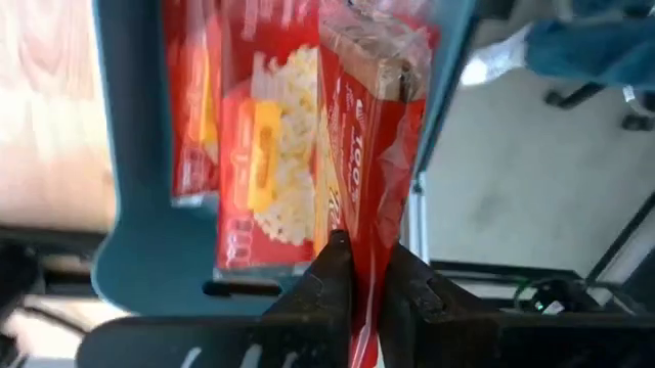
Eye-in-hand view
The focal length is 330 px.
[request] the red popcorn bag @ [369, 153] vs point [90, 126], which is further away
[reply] point [90, 126]
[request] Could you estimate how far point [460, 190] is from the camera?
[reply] 1402 mm
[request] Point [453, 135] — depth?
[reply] 1268 mm
